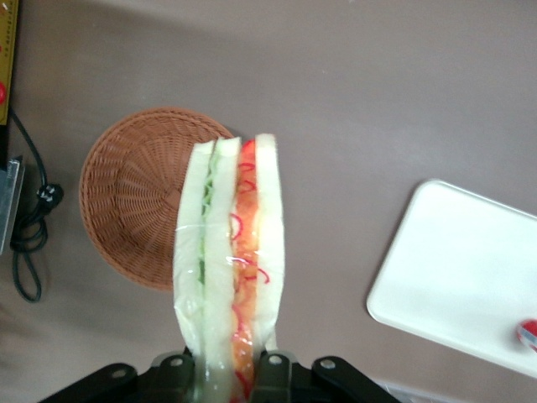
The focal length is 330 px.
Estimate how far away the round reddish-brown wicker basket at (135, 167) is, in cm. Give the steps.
Physical size ≈ 27.4 cm
Edges: (112, 265), (175, 108)
Size in pixels = √((175 − 112)² + (265 − 108)²) = 169 px
Depth = focal length × physical size / size in pixels = 330 × 27.4 / 169 = 53.5 cm
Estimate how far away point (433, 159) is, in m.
0.54
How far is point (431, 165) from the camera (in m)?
0.54
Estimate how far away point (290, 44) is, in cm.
52.2
